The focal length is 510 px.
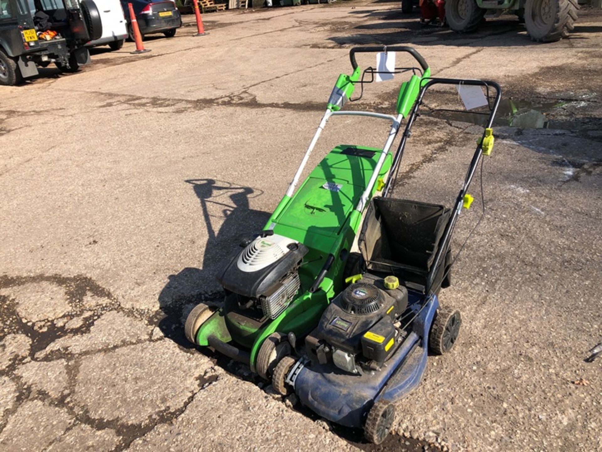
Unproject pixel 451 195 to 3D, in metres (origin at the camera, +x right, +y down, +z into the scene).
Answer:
(1.45, -0.30, 4.91)

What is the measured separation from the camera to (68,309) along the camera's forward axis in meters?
3.94

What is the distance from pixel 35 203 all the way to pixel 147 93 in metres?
4.91

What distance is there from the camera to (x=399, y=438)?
8.59ft

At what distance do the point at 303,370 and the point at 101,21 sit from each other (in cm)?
1258

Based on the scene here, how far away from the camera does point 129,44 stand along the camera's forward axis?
16.7m

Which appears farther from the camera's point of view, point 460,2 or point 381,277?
point 460,2

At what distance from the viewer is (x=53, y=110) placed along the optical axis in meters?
9.54

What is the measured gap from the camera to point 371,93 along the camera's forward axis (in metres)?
8.37

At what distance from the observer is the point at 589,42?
1038 cm

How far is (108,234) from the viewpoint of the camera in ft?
16.3

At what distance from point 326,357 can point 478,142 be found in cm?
175

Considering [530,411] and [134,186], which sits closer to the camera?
[530,411]

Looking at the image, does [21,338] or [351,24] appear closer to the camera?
[21,338]

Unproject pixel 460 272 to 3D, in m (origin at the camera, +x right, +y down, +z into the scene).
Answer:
(1.20, 0.35, 3.83)

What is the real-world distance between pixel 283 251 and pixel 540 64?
26.1ft

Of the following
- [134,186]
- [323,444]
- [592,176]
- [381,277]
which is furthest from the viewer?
[134,186]

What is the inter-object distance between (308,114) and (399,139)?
6.14 feet

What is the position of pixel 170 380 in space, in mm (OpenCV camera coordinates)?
(-806, 951, 3148)

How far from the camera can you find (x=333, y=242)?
11.0ft

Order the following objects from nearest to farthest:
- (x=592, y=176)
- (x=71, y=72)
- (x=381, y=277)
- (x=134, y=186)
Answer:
1. (x=381, y=277)
2. (x=592, y=176)
3. (x=134, y=186)
4. (x=71, y=72)

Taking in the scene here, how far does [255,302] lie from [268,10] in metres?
23.0

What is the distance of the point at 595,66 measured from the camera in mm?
8500
